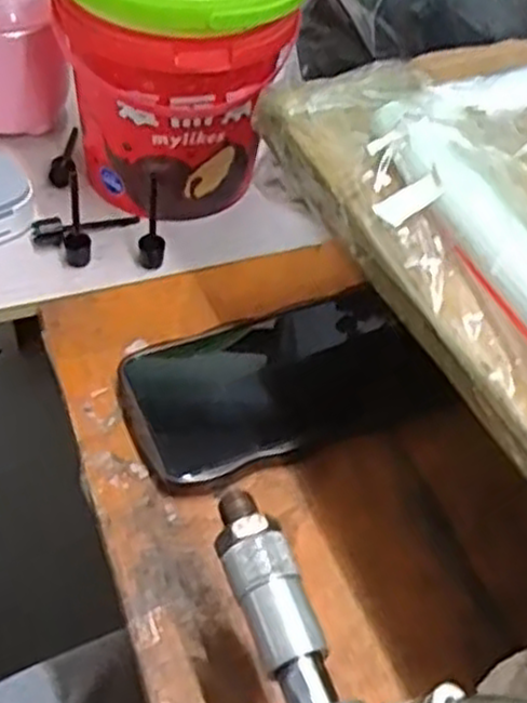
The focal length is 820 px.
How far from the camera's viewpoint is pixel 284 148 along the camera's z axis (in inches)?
13.67

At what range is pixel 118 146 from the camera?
459mm

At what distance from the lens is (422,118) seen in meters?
0.318

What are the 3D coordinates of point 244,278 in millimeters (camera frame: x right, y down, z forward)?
(-11, -42, 471)

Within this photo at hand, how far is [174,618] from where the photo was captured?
340 mm

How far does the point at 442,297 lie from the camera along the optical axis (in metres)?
0.283

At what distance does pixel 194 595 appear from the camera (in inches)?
13.64

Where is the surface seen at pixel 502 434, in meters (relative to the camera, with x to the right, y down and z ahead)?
(0.073, 0.025, 0.259)

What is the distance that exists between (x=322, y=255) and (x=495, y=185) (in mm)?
186

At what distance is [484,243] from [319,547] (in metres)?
0.154

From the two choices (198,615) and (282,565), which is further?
(198,615)

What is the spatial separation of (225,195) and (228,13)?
129 millimetres

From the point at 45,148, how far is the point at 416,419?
0.996 ft

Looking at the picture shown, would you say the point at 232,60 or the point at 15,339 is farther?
the point at 15,339

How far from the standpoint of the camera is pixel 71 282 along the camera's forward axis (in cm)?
45.2

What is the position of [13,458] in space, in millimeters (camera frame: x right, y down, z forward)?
(-367, 154, 1212)

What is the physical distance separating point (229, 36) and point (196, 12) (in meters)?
0.023

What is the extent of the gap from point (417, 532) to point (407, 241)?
143 mm

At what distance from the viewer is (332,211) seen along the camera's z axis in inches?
12.62

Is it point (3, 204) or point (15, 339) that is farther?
point (15, 339)

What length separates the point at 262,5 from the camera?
389 mm

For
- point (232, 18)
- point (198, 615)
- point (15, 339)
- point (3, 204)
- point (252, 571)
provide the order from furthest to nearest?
1. point (15, 339)
2. point (3, 204)
3. point (232, 18)
4. point (198, 615)
5. point (252, 571)

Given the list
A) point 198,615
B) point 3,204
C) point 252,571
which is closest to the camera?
point 252,571
